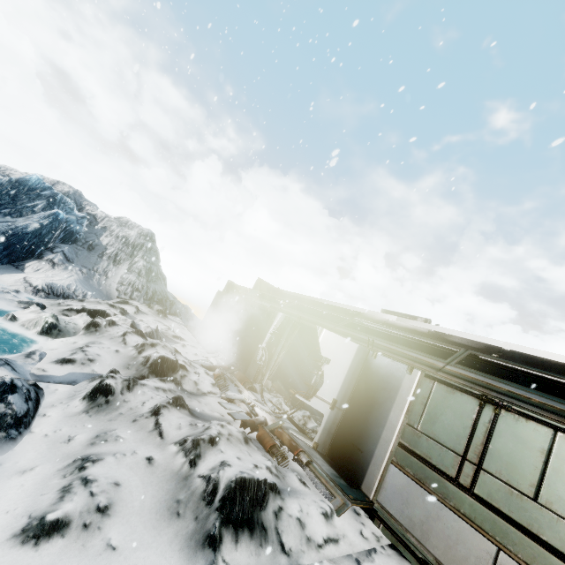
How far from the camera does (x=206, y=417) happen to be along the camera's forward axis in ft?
21.6

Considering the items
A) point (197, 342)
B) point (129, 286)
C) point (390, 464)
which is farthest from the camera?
point (129, 286)

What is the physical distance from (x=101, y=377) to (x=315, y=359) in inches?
203

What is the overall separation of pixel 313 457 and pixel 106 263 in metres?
17.2

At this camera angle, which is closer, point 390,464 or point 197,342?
point 390,464

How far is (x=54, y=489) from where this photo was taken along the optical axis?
361 centimetres

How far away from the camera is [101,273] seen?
17062 millimetres

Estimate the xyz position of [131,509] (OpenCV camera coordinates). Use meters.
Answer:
(-1.94, 2.91, 3.62)

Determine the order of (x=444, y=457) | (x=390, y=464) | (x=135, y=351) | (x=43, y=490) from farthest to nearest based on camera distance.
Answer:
1. (x=135, y=351)
2. (x=390, y=464)
3. (x=444, y=457)
4. (x=43, y=490)

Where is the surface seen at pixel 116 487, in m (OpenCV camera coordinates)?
(-2.21, 2.73, 3.76)

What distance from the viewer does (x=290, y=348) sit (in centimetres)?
2117

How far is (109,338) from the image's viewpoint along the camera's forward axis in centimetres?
914

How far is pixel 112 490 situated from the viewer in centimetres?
370

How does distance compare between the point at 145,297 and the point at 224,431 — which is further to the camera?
the point at 145,297

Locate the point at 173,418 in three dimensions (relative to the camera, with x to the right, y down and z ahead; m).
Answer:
(-2.07, 2.57, 5.36)

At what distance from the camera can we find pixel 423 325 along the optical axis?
9.59 metres

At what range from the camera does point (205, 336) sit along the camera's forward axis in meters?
15.7

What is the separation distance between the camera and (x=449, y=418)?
4.98 metres

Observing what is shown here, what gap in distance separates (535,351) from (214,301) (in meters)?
14.9

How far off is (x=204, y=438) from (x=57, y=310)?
31.2ft

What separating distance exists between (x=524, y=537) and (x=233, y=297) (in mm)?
13414

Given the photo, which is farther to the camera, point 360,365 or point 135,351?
point 135,351

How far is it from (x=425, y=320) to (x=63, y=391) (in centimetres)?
1283
